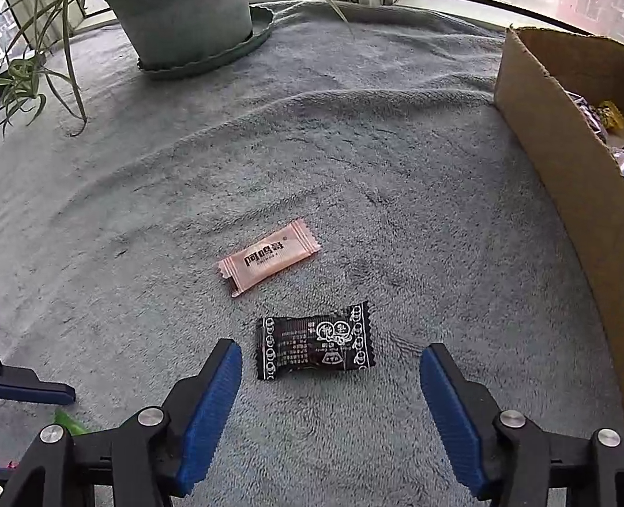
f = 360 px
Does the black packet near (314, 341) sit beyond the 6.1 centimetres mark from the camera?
yes

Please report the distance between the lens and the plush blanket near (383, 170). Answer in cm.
That's 19.1 centimetres.

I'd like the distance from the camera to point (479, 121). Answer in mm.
About 205 millimetres.

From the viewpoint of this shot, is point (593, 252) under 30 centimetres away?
yes

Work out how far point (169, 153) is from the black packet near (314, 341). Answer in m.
0.168 metres

